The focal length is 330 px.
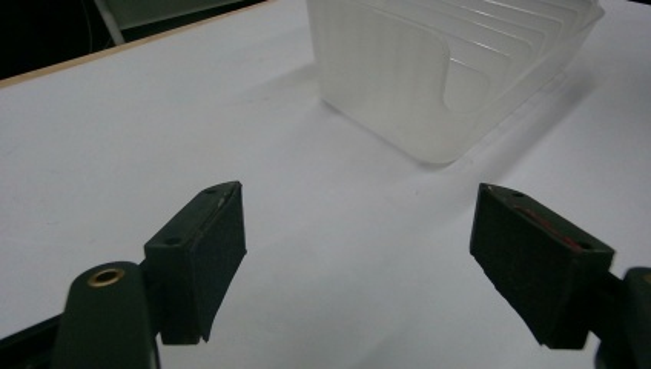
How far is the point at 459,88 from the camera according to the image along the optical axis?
0.950ft

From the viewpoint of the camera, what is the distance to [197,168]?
9.25 inches

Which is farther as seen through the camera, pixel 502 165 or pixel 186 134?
pixel 186 134

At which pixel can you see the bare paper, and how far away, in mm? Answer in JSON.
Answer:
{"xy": [138, 131], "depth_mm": 263}

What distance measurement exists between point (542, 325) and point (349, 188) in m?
0.152

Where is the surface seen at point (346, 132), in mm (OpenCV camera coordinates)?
(16, -40, 257)

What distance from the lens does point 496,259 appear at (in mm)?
89

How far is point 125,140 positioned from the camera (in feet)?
0.840

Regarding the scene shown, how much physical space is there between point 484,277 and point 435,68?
0.113m

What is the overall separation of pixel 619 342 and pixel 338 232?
0.143 meters

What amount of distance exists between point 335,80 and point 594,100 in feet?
0.738

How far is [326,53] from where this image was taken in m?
0.236

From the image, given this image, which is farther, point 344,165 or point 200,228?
point 344,165

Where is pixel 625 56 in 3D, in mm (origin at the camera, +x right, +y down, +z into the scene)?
(300, -129, 332)

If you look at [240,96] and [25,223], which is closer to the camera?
[25,223]

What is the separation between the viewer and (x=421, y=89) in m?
0.188

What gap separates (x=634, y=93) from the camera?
289 mm

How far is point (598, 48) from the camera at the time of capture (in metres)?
0.343
